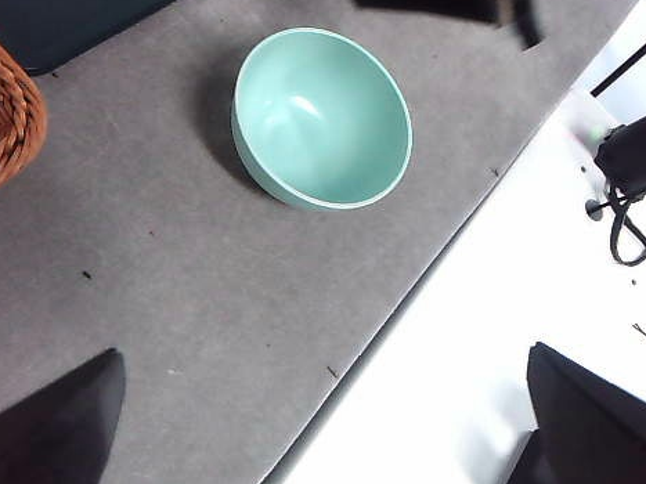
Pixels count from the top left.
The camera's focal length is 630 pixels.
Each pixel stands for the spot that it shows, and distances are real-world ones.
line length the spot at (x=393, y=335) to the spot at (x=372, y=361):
25 mm
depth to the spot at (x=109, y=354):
120 mm
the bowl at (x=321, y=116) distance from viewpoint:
442 mm
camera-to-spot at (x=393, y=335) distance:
427 mm
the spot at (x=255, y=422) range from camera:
371 mm
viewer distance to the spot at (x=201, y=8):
428 mm
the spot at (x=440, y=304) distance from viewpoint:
449 mm
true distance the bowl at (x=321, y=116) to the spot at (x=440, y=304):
159 mm
